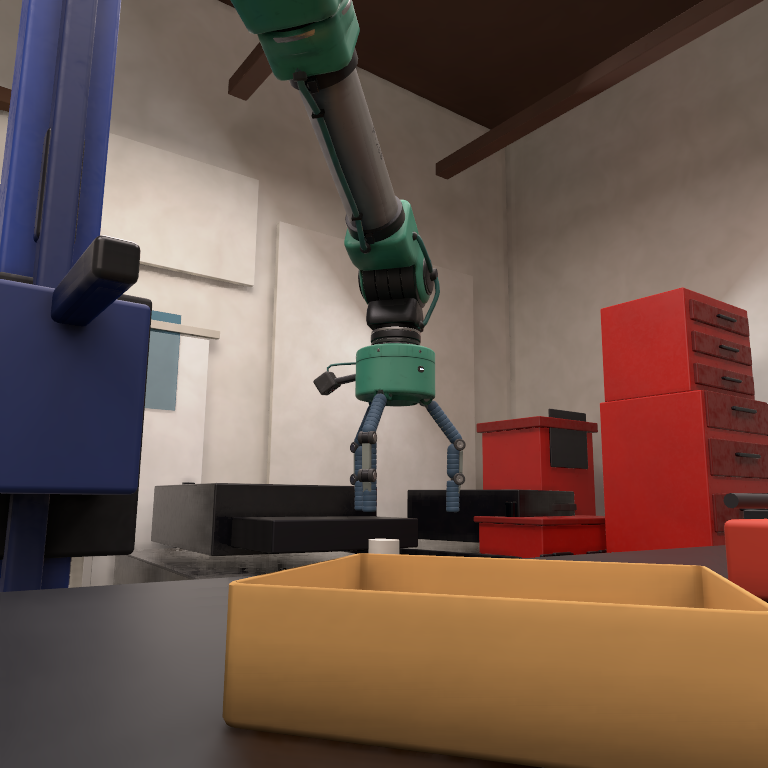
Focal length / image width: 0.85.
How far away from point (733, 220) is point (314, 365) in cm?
354.2

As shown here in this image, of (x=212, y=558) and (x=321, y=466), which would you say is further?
(x=321, y=466)

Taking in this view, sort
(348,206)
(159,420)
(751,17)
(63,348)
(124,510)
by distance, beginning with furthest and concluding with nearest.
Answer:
(751,17) > (159,420) > (124,510) > (63,348) > (348,206)

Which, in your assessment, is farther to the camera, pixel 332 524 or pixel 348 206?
pixel 332 524

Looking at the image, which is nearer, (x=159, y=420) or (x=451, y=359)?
(x=159, y=420)

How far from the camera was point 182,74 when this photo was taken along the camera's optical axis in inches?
202.91

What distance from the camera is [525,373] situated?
6.780 meters

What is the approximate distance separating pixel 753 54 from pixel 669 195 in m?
1.187

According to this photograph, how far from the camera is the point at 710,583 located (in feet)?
1.180

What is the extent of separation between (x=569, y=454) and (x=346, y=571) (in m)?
4.937

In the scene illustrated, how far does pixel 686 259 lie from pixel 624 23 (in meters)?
2.118

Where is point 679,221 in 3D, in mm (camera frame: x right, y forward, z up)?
(2510, 5576, 1380)

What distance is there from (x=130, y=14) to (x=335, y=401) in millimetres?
3350

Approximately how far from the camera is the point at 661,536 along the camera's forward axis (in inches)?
155.34

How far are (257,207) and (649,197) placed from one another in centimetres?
343.2

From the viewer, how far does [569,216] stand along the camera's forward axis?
21.466ft

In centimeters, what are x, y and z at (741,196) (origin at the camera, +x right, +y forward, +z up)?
(281.7, 517.2, 147.7)

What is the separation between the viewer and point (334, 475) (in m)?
5.404

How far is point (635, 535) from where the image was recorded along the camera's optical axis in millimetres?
4083

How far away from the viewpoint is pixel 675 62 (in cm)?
577.6

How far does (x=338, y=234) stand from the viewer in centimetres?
585.0

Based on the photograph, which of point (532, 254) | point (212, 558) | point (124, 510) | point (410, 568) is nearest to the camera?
point (410, 568)

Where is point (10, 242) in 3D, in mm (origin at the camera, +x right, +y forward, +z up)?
(-609, 1070, 231)
